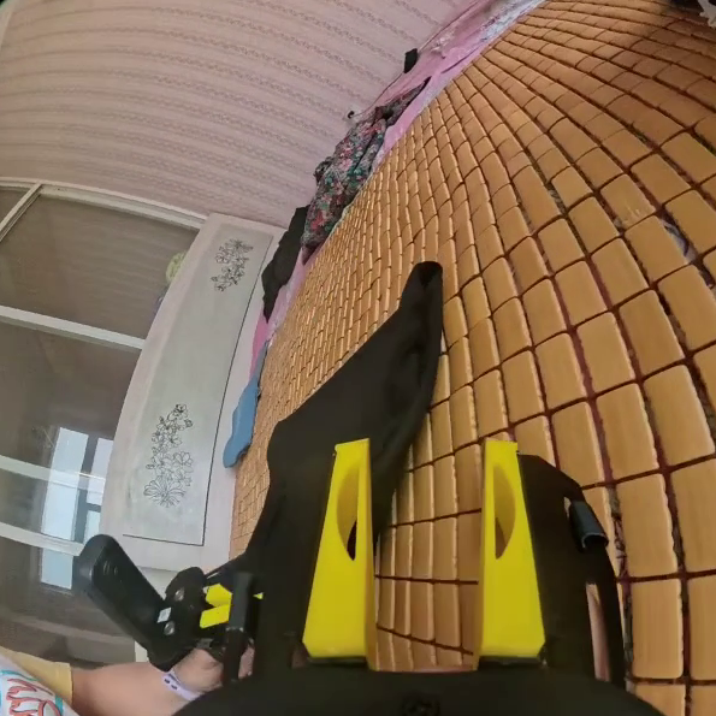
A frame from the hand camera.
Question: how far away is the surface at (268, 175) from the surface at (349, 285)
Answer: 1666 mm

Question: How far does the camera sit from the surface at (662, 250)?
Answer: 117 mm

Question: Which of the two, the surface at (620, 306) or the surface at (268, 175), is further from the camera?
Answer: the surface at (268, 175)

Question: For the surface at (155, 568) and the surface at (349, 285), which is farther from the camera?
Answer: the surface at (155, 568)

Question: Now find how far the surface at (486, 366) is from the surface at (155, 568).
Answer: 1452 mm

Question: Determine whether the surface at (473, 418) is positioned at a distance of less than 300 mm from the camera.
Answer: yep

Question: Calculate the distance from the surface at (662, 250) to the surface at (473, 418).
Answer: 144 mm

